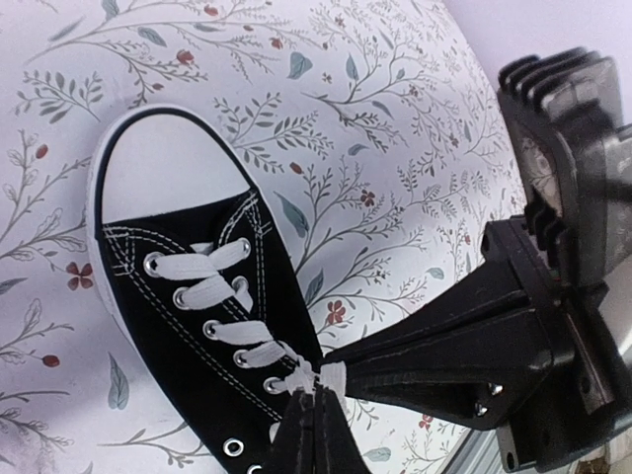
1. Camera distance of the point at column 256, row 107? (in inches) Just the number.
8.0
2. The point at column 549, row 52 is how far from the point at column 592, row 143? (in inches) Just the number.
24.1
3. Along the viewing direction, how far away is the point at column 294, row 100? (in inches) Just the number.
8.9
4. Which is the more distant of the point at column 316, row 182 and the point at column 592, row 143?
point at column 316, row 182
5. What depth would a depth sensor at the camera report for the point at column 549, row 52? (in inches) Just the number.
17.0
